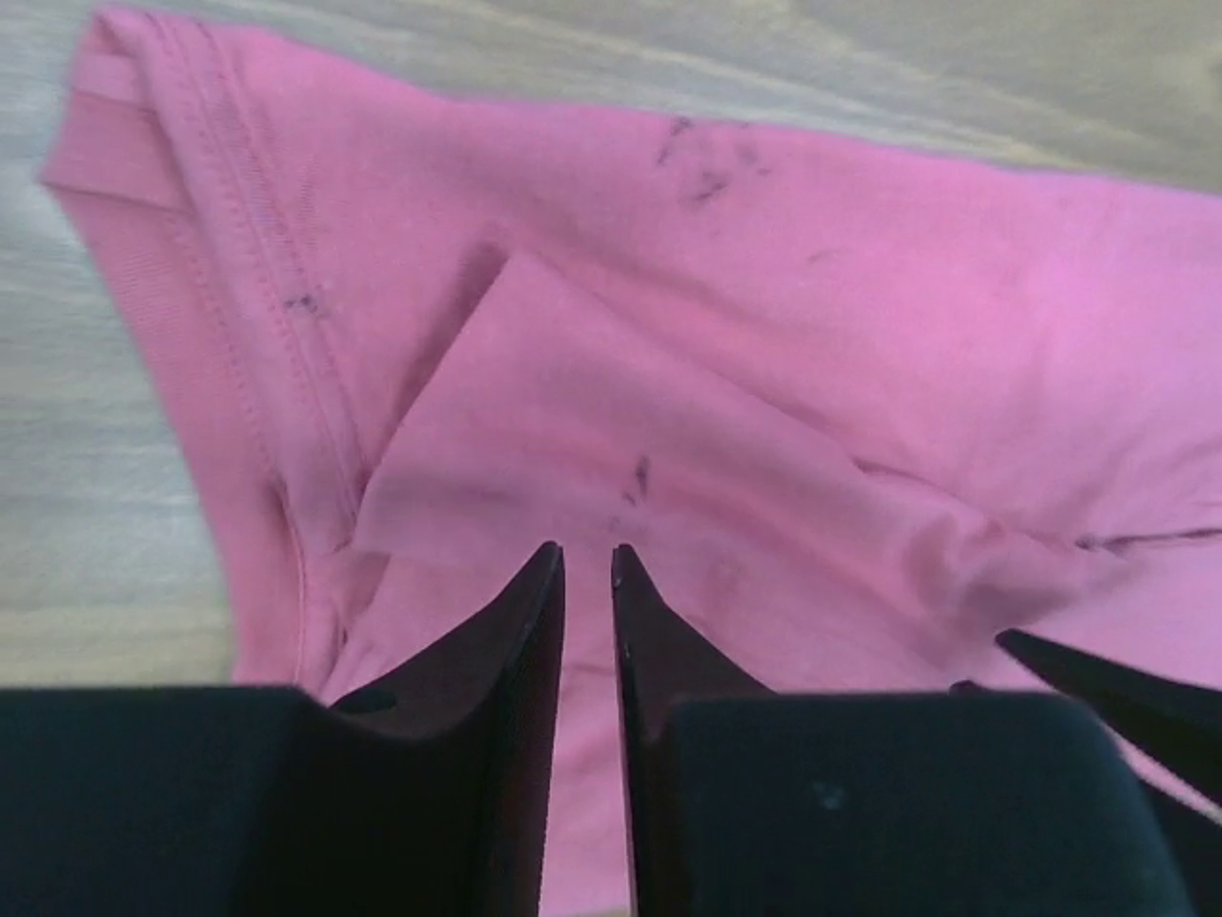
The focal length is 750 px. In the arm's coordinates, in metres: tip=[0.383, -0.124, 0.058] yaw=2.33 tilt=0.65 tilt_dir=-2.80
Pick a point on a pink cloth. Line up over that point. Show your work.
Pink cloth: pixel (884, 396)
Going straight down, the gripper lands at: (538, 476)
Error right in the picture ≈ 0.104 m
Error up in the picture ≈ 0.014 m
Picture right, in the arm's axes = (cos(yaw), sin(yaw)) = (cos(2.33), sin(2.33)) = (-0.688, 0.725)
Picture up, in the arm's axes = (-sin(yaw), cos(yaw)) = (-0.725, -0.688)
Move = error right · picture right + error up · picture up = 0.104 · (-0.688, 0.725) + 0.014 · (-0.725, -0.688) = (-0.082, 0.066) m
Target = tip + move = (0.383, -0.124) + (-0.082, 0.066) = (0.301, -0.058) m
Length of the move = √((-0.082)² + 0.066²) = 0.105 m
Lined up before the move (within 0.02 m)? 0.105 ≥ 0.02, so no
